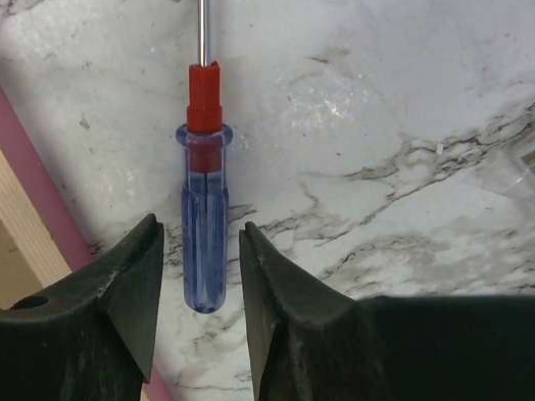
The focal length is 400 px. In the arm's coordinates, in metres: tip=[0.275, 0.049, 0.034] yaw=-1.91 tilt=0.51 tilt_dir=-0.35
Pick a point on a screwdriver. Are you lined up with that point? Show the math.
Screwdriver: at (205, 138)
Going straight down, the gripper lands at: (200, 231)
Error right in the image ≈ 0.003 m
Error up in the image ≈ 0.036 m
Image right, in the arm's axes = (cos(yaw), sin(yaw)) = (cos(-1.91), sin(-1.91)) = (-0.333, -0.943)
Image up, in the arm's axes = (-sin(yaw), cos(yaw)) = (0.943, -0.333)
Move = error right × image right + error up × image up = 0.003 × (-0.333, -0.943) + 0.036 × (0.943, -0.333) = (0.033, -0.015) m
Goal = tip + move = (0.275, 0.049) + (0.033, -0.015) = (0.308, 0.034) m
Distance to move = √(0.033² + (-0.015)²) = 0.036 m
Lined up (within 0.02 m)? 0.036 ≥ 0.02, so no
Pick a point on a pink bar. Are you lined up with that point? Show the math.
Pink bar: at (26, 163)
Going straight down, the gripper lands at: (200, 231)
Error right in the image ≈ -0.065 m
Error up in the image ≈ 0.026 m
Image right, in the arm's axes = (cos(yaw), sin(yaw)) = (cos(-1.91), sin(-1.91)) = (-0.333, -0.943)
Image up, in the arm's axes = (-sin(yaw), cos(yaw)) = (0.943, -0.333)
Move = error right × image right + error up × image up = -0.065 × (-0.333, -0.943) + 0.026 × (0.943, -0.333) = (0.046, 0.053) m
Goal = tip + move = (0.275, 0.049) + (0.046, 0.053) = (0.321, 0.102) m
Distance to move = √(0.046² + 0.053²) = 0.070 m
Lined up (within 0.02 m)? 0.070 ≥ 0.02, so no
